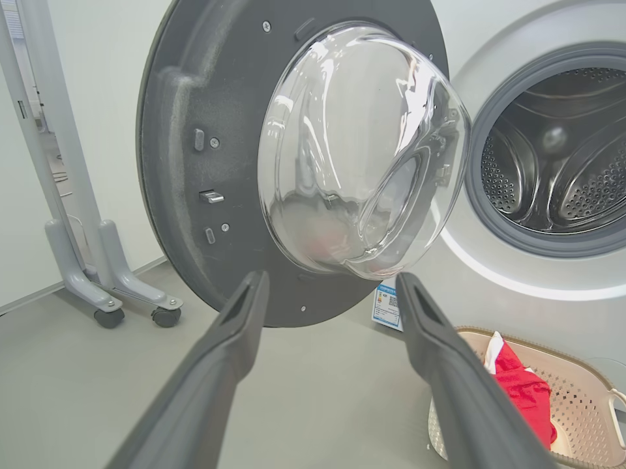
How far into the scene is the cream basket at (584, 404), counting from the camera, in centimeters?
49.4 centimeters
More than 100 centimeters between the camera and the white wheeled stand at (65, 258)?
No
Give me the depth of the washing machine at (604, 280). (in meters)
0.486 meters
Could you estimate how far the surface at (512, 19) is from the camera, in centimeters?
41.3 centimeters
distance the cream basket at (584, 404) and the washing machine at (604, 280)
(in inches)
8.4 inches
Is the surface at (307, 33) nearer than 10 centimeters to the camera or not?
No
